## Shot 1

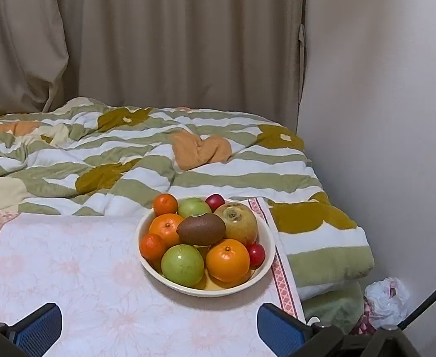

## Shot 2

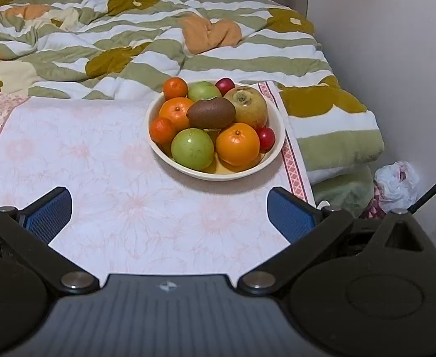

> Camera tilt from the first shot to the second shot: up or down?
Down
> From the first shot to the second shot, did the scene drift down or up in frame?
Up
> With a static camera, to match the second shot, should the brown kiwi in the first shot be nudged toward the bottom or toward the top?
Toward the top
